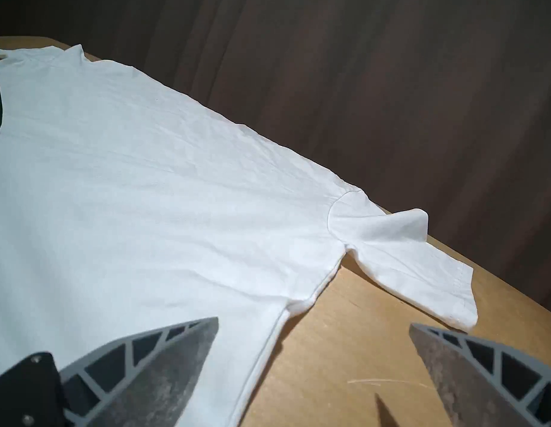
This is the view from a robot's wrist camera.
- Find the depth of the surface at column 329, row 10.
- Maybe 34.4 inches.
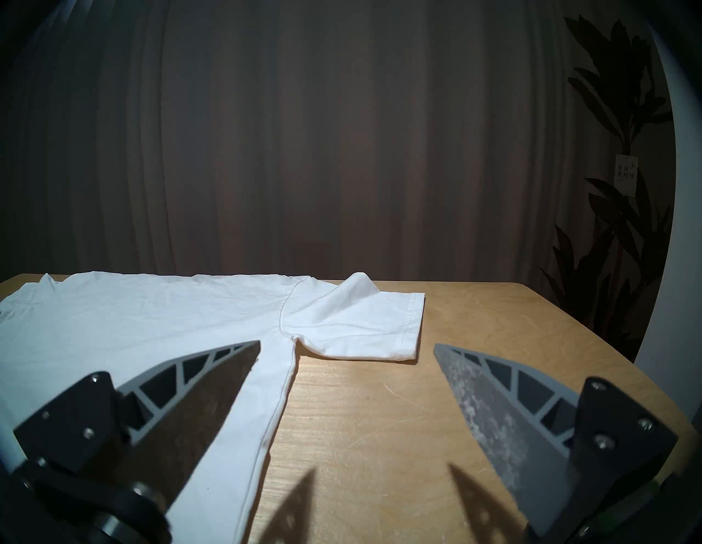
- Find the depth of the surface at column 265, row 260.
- Maybe 41.6 inches.
